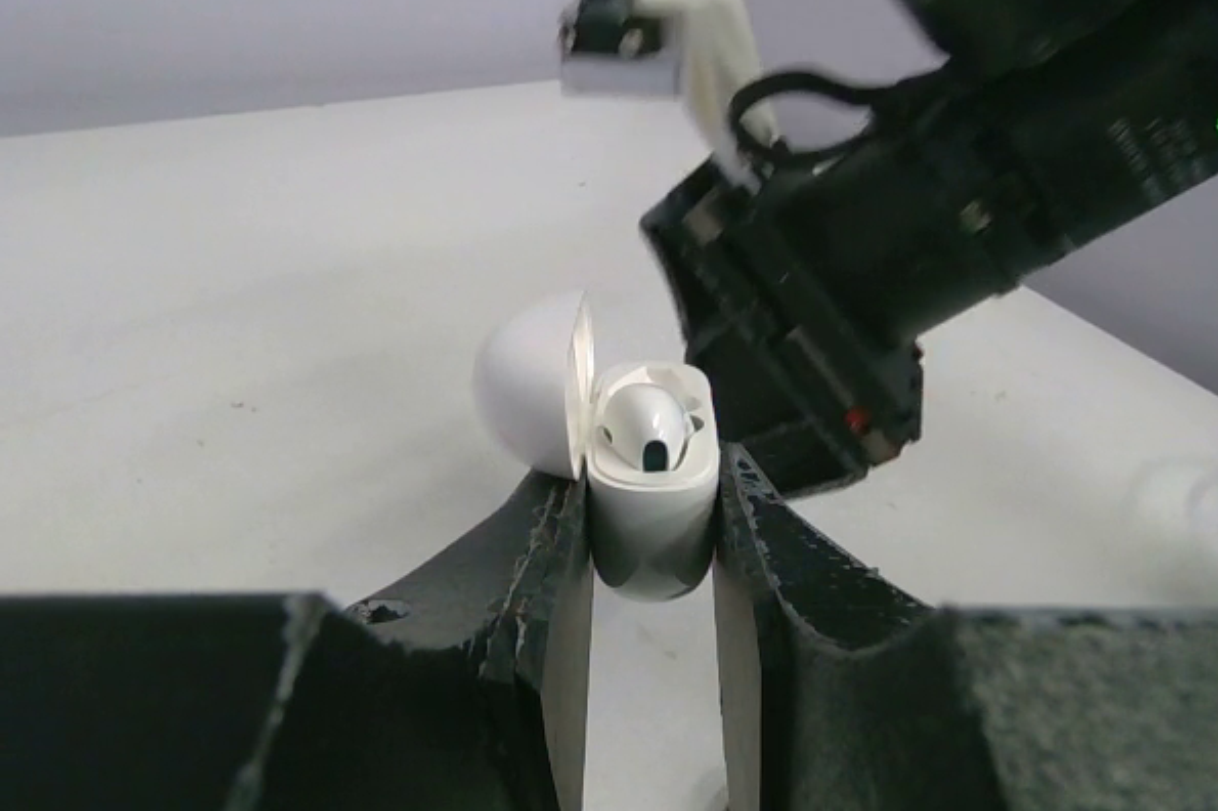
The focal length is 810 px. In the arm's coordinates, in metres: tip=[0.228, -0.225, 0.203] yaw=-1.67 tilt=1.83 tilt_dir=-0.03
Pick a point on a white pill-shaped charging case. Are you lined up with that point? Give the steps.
White pill-shaped charging case: pixel (635, 429)
Spot straight below the gripper: (656, 461)
Gap right in the image ~ -0.009 m
Gap up in the image ~ -0.019 m (as if seen from straight overhead; perspective puts the point's pixel above the landing spot)
Image right, in the arm's axes = (cos(yaw), sin(yaw)) = (cos(-1.67), sin(-1.67)) = (-0.099, -0.995)
Image up, in the arm's axes = (-sin(yaw), cos(yaw)) = (0.995, -0.099)
Move = gap right * image right + gap up * image up = -0.009 * (-0.099, -0.995) + (-0.019) * (0.995, -0.099) = (-0.018, 0.011) m
New position = tip + move = (0.228, -0.225) + (-0.018, 0.011) = (0.210, -0.214) m
Distance to move = sqrt((-0.018)**2 + 0.011**2) = 0.021 m
Lined up (within 0.02 m)? 0.021 >= 0.02, so no
